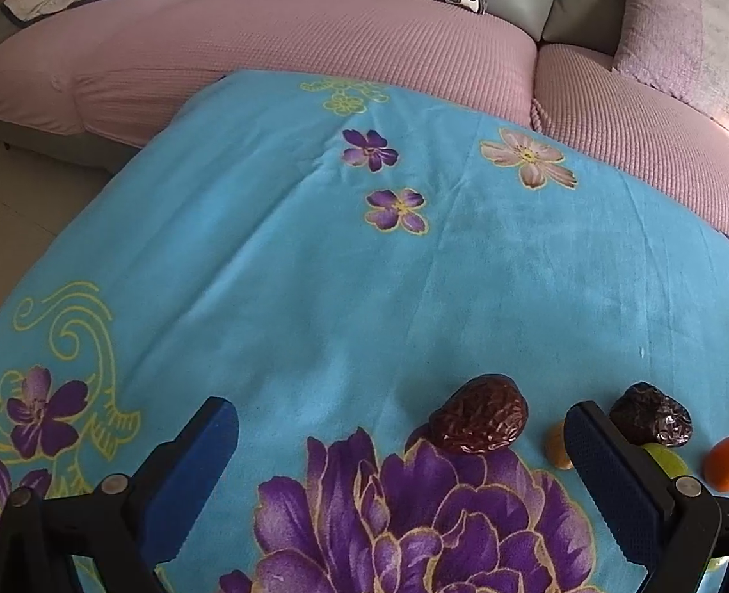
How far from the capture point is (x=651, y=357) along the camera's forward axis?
19.8 centimetres

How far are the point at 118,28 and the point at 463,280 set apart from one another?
77.4 centimetres

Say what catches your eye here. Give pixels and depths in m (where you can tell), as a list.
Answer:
- darker date (649, 413): 0.152 m
- small tan fruit (559, 445)
- red-brown date (480, 423): 0.149 m
- green fruit (665, 459)

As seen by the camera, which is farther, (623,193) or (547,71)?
(547,71)

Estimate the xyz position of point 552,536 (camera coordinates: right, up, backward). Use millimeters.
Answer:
(82, -110, -138)

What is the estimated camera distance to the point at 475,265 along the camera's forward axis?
0.728 ft

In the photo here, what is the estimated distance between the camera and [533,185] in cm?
27.3

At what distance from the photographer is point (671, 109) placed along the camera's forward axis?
0.438 meters

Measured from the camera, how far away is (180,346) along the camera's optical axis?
0.173 metres

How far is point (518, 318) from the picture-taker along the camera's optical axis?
0.672 feet

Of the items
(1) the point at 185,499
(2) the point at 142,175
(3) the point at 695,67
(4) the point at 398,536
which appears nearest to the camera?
(1) the point at 185,499

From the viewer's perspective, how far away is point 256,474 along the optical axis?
14.6 centimetres

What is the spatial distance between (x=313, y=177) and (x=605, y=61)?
69.8cm

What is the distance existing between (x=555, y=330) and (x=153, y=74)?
1.930ft

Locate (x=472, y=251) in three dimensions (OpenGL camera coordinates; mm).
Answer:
(64, 26, -227)

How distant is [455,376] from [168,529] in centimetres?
14.6

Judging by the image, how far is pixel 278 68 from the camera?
1.299 ft

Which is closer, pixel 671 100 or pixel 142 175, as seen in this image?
pixel 142 175
